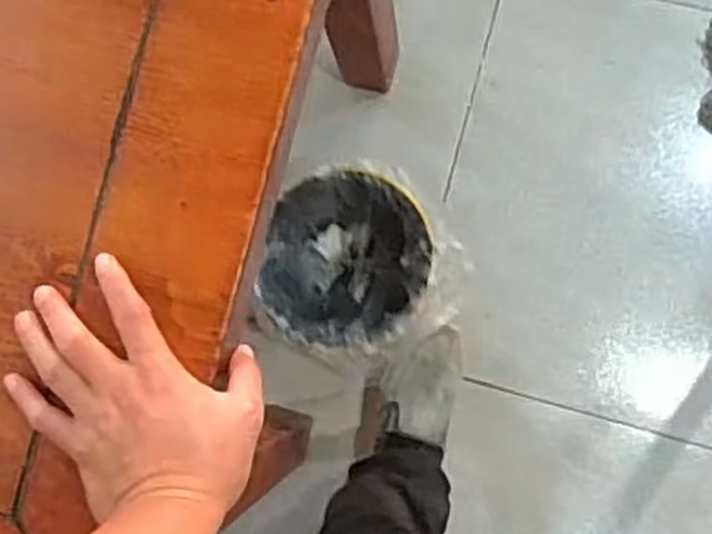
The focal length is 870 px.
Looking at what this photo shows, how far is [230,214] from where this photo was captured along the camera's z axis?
21.01 inches

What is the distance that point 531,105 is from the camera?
1279 mm

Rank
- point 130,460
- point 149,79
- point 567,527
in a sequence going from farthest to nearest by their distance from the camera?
point 567,527, point 149,79, point 130,460

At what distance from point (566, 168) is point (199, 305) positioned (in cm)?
85.5

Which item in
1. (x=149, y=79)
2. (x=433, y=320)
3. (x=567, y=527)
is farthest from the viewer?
(x=567, y=527)

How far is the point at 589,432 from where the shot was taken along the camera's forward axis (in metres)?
1.25

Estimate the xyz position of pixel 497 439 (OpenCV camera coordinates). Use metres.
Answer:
(0.204, 0.249, 1.259)

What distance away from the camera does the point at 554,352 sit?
124.6cm

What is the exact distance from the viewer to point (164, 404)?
0.51 metres

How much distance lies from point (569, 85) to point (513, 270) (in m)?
0.28

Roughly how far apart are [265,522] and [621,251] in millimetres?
635

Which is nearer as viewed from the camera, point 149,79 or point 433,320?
point 149,79

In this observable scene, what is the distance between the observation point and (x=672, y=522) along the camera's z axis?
123.2cm

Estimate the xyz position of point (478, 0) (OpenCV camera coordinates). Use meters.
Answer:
(0.180, -0.392, 1.278)

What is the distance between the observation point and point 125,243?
54.0 centimetres

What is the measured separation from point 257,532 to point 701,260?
2.416 feet

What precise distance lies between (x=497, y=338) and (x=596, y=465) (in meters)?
0.23

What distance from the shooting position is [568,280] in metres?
1.25

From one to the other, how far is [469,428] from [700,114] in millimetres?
554

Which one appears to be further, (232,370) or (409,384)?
(409,384)

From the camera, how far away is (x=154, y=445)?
1.637ft

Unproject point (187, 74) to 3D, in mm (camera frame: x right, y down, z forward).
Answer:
(-105, -120, 544)

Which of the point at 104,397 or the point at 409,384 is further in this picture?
the point at 409,384
